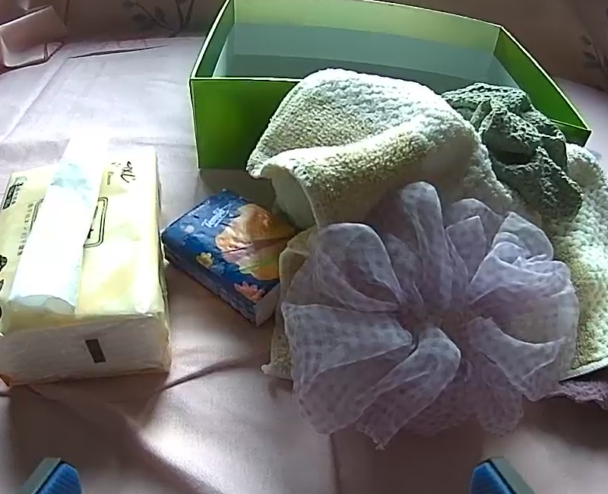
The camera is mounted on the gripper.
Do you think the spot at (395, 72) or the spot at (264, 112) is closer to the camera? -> The spot at (264, 112)
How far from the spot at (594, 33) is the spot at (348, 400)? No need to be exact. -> About 642mm
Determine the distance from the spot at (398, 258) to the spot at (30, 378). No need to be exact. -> About 178mm
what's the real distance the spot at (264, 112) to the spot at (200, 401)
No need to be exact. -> About 176mm
